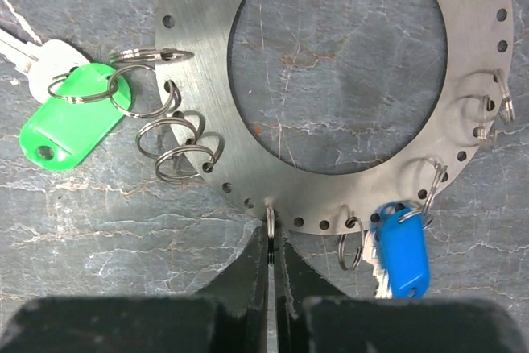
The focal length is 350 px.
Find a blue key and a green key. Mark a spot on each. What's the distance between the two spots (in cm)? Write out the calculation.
Blue key: pixel (403, 255), depth: about 14.8 cm
Green key: pixel (67, 128), depth: about 13.3 cm
Offset in the image plane: about 14.4 cm
Depth offset = 14.8 - 13.3 = 1.5 cm
Distance = sqrt(offset in the image plane^2 + depth offset^2) = sqrt(14.4^2 + 1.5^2) = 14.5 cm
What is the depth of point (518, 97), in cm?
14.4
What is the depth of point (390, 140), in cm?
14.6
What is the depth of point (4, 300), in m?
0.154
